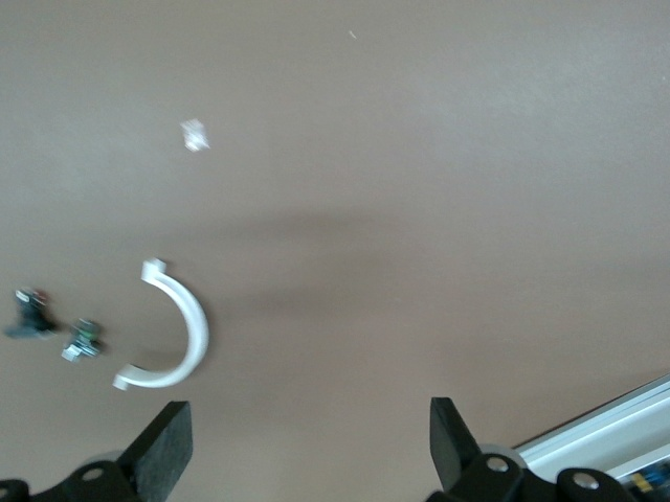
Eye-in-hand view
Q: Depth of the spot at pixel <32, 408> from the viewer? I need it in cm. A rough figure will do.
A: The depth is 60 cm.
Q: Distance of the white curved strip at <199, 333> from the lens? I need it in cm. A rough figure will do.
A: That's 53 cm.
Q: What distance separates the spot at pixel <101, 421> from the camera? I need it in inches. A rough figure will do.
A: About 23 in from the camera.
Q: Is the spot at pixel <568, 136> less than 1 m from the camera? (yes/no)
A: yes
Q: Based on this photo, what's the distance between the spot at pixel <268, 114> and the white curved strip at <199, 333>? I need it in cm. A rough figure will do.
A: I get 29 cm.
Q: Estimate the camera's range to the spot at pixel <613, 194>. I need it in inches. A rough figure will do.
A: I'd say 17 in.
